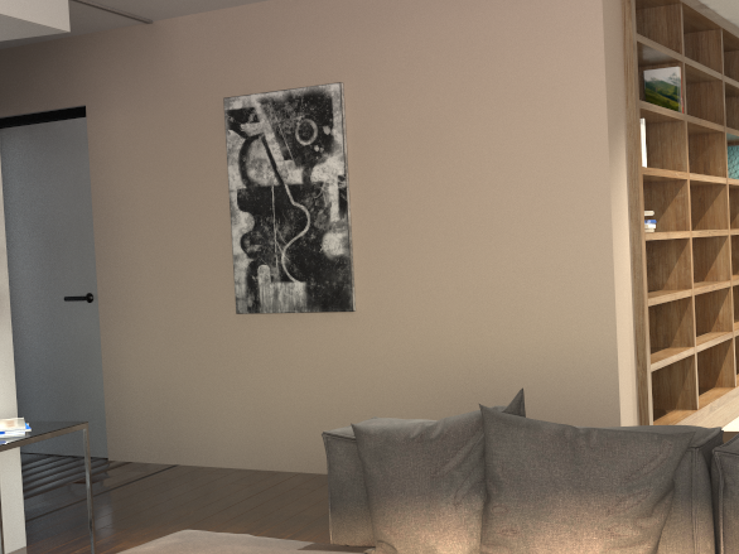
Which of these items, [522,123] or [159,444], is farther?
[159,444]

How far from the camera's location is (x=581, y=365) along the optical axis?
5077 mm

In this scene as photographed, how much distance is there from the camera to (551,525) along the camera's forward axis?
237 centimetres

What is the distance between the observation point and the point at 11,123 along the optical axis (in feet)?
23.0

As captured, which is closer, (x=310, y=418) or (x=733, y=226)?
(x=310, y=418)

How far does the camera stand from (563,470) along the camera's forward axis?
2.41 m

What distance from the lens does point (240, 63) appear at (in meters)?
6.02

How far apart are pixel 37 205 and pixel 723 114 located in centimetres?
426

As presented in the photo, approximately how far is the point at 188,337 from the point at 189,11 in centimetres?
179

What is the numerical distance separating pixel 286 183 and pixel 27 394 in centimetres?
242

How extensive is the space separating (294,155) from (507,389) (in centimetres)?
166

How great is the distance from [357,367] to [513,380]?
2.89ft

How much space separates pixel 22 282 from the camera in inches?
277

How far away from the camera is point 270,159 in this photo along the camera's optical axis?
5906mm

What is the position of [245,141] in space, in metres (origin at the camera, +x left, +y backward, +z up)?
(0.66, -5.99, 0.72)

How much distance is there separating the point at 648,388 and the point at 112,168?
10.9ft

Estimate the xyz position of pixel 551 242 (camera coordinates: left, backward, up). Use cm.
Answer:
(-85, -513, 16)

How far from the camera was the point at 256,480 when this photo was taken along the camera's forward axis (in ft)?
19.1

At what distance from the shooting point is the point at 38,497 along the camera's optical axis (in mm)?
5717

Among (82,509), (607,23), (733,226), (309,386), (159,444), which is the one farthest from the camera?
(733,226)

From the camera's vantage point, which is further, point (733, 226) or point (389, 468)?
point (733, 226)

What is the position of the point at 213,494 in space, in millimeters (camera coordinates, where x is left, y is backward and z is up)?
(768, -5540, -1074)

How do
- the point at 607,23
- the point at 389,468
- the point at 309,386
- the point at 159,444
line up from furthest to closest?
the point at 159,444 → the point at 309,386 → the point at 607,23 → the point at 389,468
